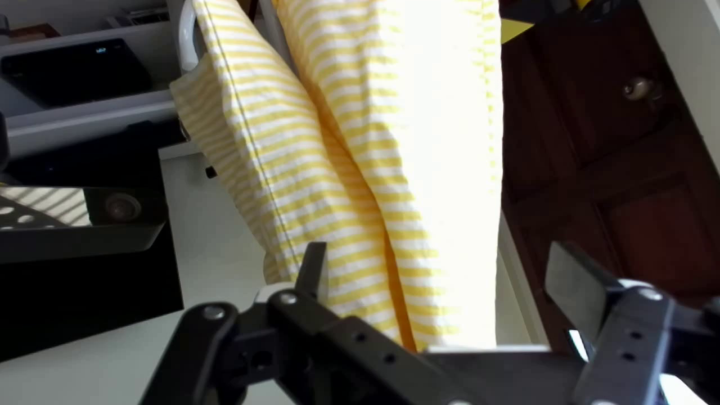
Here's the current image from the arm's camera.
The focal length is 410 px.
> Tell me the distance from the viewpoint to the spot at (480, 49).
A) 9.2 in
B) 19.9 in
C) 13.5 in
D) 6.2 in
A
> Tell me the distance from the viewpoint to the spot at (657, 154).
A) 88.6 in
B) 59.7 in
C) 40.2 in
C
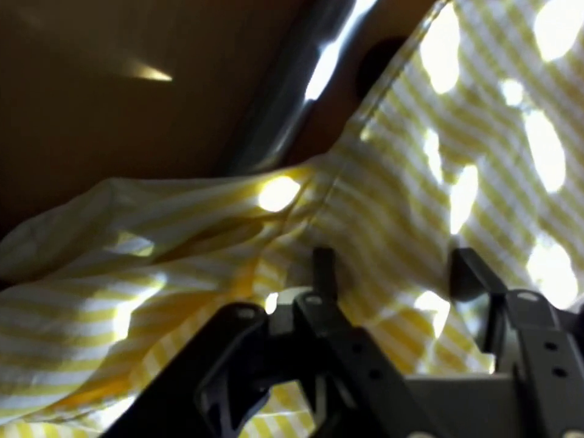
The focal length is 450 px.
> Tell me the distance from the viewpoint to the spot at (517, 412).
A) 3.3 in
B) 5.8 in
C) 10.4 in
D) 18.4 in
A
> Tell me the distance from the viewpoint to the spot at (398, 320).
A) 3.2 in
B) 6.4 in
B
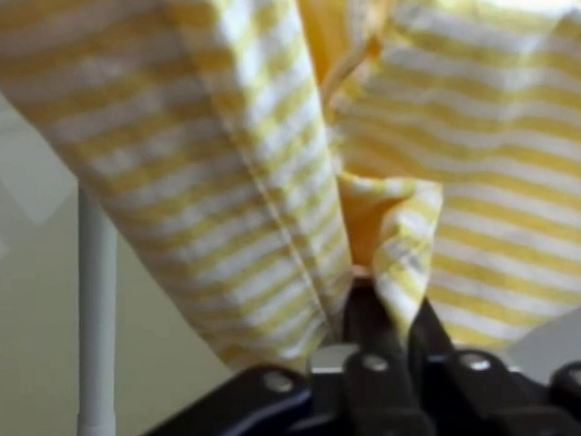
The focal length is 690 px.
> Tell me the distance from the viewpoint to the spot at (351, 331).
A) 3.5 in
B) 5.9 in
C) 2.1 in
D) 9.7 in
B
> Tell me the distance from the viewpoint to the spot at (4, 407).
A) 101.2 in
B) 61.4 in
B
